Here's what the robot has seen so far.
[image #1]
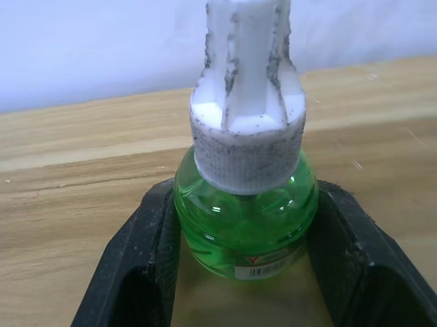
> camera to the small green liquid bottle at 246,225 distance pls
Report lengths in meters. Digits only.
0.066
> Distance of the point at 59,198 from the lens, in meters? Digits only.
0.123
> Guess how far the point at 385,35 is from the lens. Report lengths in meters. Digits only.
0.200
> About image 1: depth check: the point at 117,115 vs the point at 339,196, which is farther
point at 117,115
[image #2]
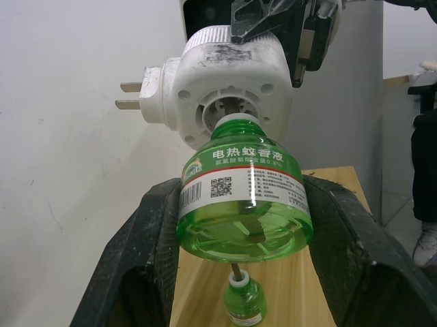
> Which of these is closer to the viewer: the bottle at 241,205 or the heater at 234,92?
bottle
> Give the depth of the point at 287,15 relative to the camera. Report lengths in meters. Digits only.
0.115
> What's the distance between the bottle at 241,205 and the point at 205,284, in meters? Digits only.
0.348
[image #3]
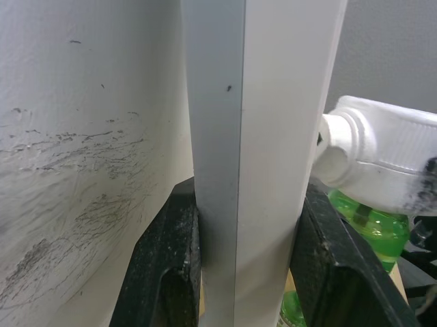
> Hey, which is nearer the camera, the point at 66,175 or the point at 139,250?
point at 139,250
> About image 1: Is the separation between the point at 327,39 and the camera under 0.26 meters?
yes
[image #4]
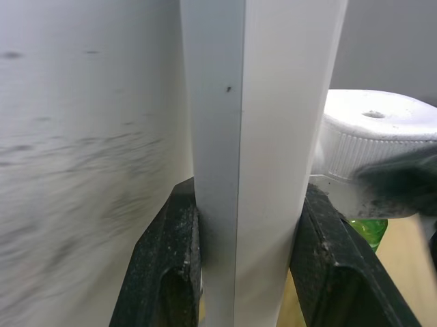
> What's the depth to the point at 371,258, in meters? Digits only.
0.059
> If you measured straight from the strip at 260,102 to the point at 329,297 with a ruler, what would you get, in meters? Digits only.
0.046
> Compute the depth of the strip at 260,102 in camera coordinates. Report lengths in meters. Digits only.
0.055
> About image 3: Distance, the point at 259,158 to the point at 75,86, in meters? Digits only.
0.068
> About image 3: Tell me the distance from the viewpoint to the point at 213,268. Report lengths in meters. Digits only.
0.080
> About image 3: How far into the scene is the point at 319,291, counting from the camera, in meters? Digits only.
0.061
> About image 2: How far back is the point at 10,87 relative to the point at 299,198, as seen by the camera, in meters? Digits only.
0.181
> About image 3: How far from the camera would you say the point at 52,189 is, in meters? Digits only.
0.093
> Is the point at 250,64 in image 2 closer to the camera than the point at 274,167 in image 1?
no
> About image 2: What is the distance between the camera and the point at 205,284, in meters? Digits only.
0.377
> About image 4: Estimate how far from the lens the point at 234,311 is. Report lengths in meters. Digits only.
0.086
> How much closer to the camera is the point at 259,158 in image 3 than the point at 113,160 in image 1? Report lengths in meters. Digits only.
0.080
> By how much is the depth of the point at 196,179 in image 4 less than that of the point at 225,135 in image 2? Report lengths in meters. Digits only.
0.026
